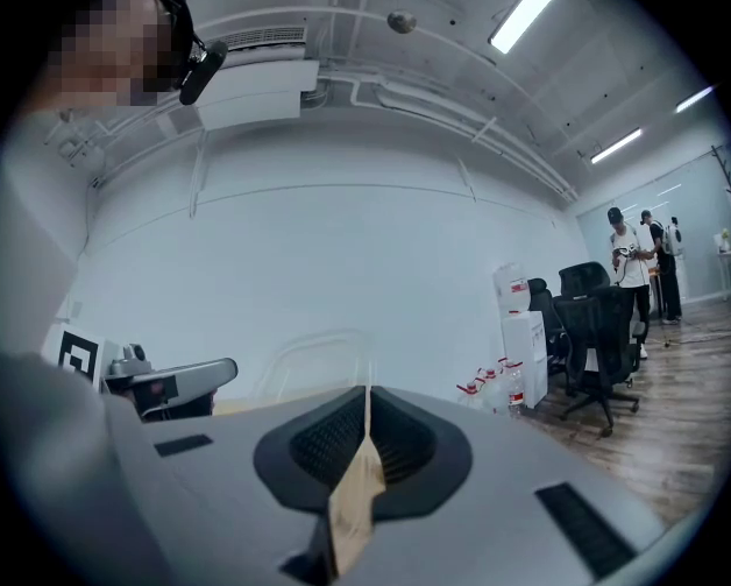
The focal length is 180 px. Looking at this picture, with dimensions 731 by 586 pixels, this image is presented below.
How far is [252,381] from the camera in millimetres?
861

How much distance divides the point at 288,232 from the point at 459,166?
2.046m

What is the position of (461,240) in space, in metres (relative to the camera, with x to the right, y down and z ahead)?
(0.854, -0.473, 1.431)

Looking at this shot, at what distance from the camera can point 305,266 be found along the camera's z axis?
3.523 feet

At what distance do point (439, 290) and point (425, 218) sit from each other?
0.618 meters

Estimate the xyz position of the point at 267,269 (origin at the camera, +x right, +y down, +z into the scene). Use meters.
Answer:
(-0.610, -0.147, 1.013)

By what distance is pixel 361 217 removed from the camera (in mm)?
1231

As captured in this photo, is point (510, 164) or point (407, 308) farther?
point (510, 164)

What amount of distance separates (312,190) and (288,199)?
194mm

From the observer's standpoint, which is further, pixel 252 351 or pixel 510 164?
pixel 510 164

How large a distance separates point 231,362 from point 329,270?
0.975 metres

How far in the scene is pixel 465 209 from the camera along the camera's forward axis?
153.5 cm

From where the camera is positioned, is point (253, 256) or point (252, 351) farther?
point (253, 256)

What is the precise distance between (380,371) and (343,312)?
43.4cm

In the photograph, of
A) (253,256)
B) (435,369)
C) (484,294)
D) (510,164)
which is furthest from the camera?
(510,164)

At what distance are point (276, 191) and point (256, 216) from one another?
242 millimetres

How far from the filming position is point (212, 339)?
33.48 inches

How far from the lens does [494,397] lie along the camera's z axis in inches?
37.82

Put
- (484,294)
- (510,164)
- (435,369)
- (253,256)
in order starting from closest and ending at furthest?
(253,256) → (435,369) → (484,294) → (510,164)

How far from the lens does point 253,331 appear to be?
3.039ft

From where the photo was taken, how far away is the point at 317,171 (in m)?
1.228

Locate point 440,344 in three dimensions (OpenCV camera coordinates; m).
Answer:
(0.544, 0.370, 1.189)

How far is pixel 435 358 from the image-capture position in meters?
1.160
